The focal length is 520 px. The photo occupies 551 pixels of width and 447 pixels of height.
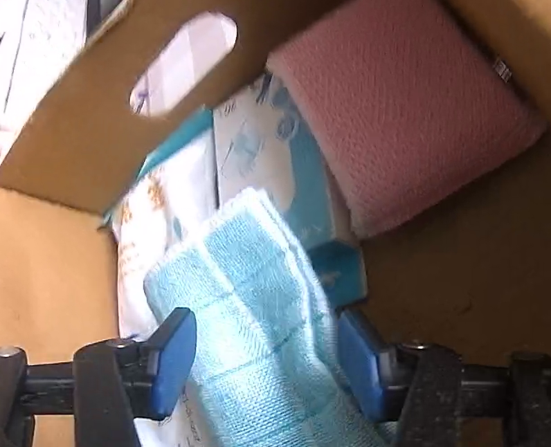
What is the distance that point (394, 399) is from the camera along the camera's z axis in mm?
95

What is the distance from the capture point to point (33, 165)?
281mm

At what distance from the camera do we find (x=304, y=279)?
0.145 meters

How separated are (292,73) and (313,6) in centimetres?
5.3

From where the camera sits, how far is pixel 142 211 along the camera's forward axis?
0.913 feet

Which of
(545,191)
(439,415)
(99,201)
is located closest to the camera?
(439,415)

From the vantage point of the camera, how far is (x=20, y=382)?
0.257 feet

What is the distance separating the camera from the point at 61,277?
27.7 centimetres

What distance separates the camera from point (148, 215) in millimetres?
276

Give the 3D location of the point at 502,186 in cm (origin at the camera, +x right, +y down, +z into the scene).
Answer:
(8.0, -1.3, 17.1)

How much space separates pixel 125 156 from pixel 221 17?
10.5 cm

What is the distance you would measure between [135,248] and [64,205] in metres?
0.073

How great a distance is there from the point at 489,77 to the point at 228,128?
150 millimetres

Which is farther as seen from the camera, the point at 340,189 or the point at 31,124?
the point at 31,124

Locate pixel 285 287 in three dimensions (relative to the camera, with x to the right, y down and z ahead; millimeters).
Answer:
(3, 18, 147)

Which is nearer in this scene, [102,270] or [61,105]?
[61,105]

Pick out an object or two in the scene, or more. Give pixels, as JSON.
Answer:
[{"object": "folded light blue towel", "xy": [258, 331]}]

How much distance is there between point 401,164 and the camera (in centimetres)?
18.4
